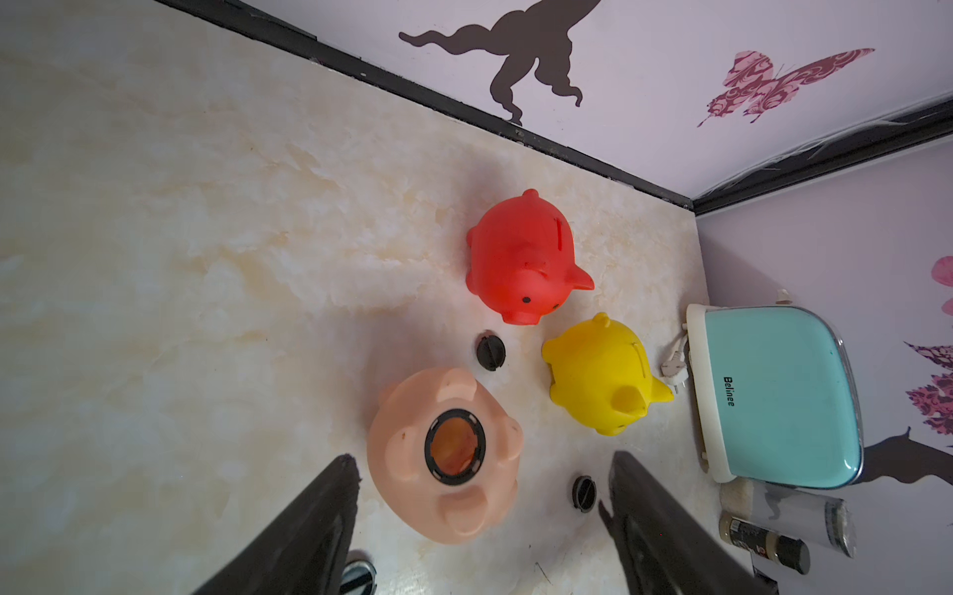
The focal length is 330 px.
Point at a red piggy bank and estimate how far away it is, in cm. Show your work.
Position in the image: (524, 275)
Opposite edges: (490, 209), (552, 311)
Size in pixels = √((552 - 490)² + (311 - 209)²) = 119 px
Real size ≈ 11.0 cm
Distance = focal length · real size / size in pixels = 330 · 11.0 / 119 = 30.5 cm
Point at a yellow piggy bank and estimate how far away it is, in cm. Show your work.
Position in the image: (607, 387)
Opposite edges: (556, 403), (644, 349)
Size in pixels = √((644 - 556)² + (403 - 349)²) = 103 px
Real size ≈ 11.3 cm
Distance = focal length · real size / size in pixels = 330 · 11.3 / 103 = 36.2 cm
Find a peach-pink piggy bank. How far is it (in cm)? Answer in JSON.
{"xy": [444, 441], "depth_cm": 22.4}
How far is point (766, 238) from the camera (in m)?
0.70
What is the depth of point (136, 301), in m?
0.21
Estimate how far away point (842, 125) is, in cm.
59.1
